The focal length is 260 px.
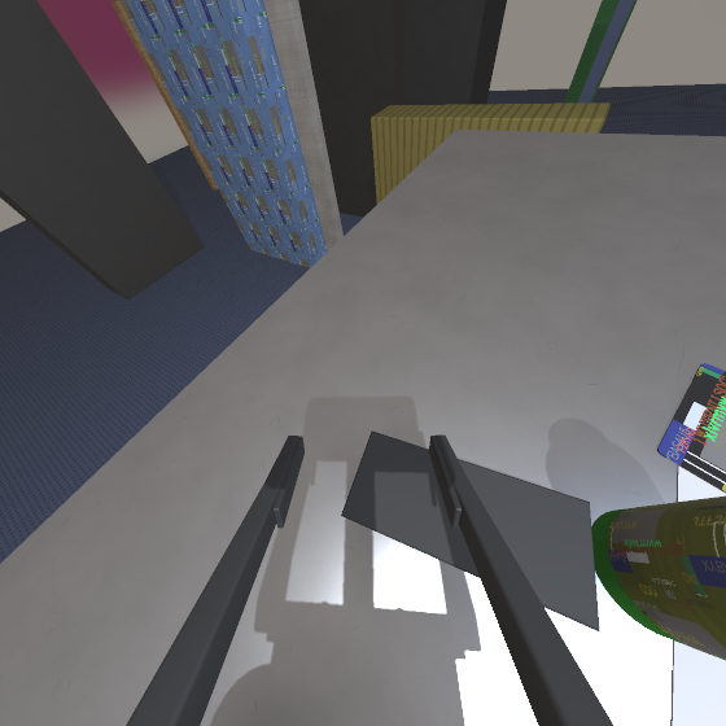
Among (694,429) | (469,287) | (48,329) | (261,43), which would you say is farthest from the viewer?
(48,329)

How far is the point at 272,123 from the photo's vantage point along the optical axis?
91.7 centimetres

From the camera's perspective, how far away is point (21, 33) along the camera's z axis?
0.937 m

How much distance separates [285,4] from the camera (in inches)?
25.01

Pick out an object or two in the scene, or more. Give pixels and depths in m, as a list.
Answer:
- block [515,506]: 0.115 m

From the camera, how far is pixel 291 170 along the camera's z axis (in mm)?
1045

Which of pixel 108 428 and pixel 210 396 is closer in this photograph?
pixel 210 396

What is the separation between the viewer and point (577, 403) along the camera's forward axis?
17.2cm

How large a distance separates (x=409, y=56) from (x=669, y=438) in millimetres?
2473

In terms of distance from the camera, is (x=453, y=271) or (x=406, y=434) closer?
(x=406, y=434)

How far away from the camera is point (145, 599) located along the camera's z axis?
0.463ft

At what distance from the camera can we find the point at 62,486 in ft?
2.959

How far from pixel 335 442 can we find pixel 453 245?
24.9 cm

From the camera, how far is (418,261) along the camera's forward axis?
279 millimetres

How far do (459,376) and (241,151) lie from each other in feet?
4.596

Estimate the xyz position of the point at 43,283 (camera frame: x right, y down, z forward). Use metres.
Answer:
(-2.177, -0.543, 1.738)

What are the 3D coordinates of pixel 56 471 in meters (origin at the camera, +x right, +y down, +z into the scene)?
(-1.129, 0.399, 0.939)

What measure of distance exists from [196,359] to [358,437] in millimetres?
1248
